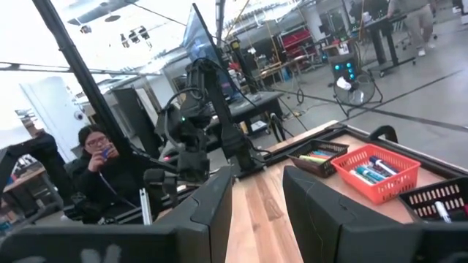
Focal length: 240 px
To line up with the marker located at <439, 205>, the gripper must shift right.
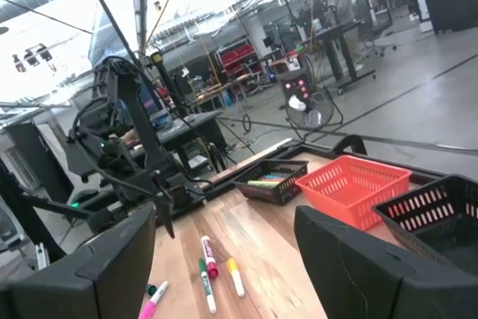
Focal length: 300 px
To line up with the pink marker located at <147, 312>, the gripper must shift left.
